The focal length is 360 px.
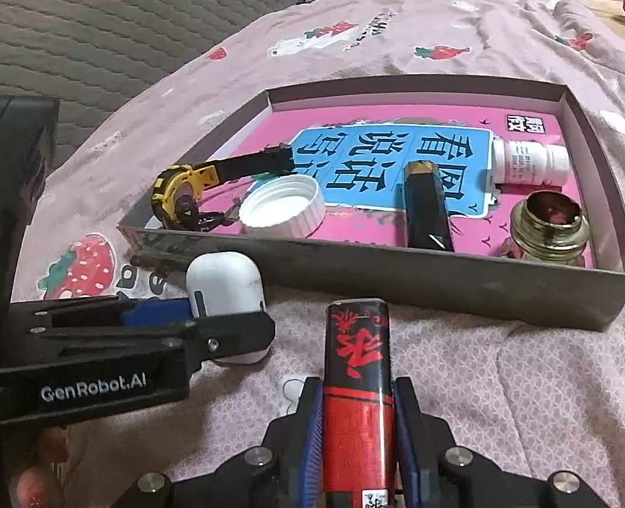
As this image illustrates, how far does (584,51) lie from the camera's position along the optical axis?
339 mm

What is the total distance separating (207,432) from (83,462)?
9.7 centimetres

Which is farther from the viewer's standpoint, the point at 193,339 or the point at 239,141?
the point at 239,141

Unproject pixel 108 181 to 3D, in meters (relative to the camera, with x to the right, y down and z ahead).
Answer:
(-0.257, -0.097, 0.388)

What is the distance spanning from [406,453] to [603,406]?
88 millimetres

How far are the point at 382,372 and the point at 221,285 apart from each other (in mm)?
93

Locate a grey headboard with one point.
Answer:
[73, 20]

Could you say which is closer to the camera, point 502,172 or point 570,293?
point 570,293

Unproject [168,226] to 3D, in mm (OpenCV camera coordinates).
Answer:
(-97, -20, 227)

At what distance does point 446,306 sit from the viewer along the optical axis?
14.9 centimetres

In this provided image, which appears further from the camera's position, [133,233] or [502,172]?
[133,233]

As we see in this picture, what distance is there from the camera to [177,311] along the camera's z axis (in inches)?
7.31

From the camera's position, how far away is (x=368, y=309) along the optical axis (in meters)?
0.124

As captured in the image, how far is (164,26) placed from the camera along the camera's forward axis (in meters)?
0.721

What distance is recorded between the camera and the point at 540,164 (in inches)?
6.63

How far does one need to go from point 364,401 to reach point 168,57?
93.8 cm

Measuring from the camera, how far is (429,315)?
6.02 inches

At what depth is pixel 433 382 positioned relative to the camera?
13.4cm
